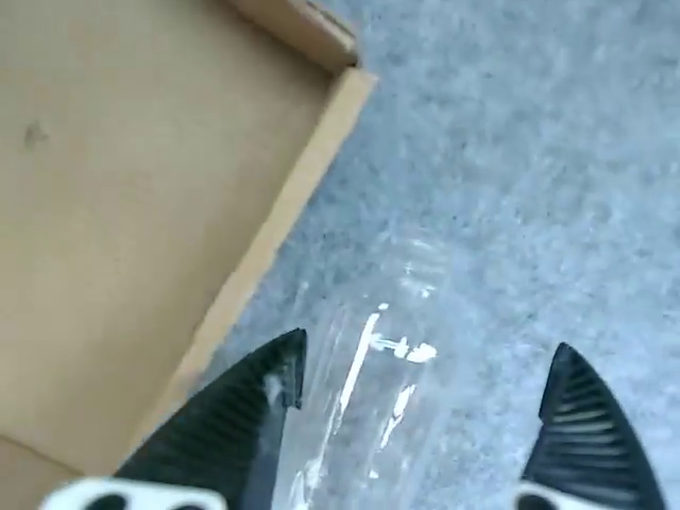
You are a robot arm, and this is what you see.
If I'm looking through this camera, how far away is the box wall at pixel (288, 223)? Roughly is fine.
0.10 m
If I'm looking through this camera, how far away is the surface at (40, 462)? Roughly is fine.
0.15 m
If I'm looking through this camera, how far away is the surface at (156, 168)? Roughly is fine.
0.14 m
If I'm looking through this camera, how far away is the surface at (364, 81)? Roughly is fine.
0.09 m
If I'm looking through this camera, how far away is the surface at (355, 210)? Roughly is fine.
0.14 m
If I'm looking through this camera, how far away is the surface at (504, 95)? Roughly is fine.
0.14 m
